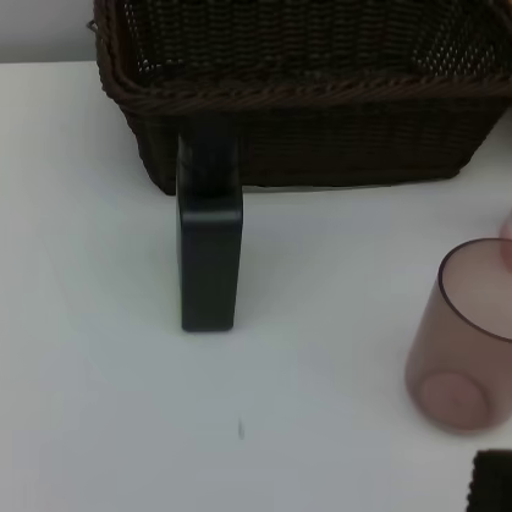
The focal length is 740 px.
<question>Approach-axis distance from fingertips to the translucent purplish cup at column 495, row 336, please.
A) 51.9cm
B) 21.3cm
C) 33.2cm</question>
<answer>B) 21.3cm</answer>
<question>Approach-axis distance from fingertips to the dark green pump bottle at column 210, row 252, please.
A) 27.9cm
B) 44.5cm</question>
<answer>A) 27.9cm</answer>
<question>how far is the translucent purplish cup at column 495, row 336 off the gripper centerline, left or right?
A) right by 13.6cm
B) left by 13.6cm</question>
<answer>A) right by 13.6cm</answer>
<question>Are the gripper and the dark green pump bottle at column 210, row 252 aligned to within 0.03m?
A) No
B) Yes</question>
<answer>A) No</answer>
